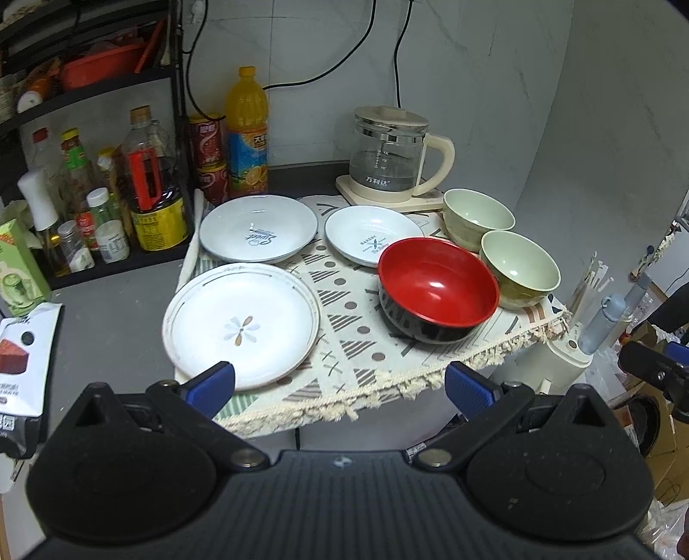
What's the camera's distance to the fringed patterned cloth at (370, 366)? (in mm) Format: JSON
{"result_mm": 382}
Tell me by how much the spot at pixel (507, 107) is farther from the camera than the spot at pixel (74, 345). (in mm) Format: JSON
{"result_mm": 432}
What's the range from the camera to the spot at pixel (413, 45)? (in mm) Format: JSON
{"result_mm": 568}
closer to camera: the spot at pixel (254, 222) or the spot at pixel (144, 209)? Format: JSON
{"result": "spot at pixel (144, 209)"}
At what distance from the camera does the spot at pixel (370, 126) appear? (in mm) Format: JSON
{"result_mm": 541}
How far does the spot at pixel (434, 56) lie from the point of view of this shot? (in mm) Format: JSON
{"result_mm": 601}
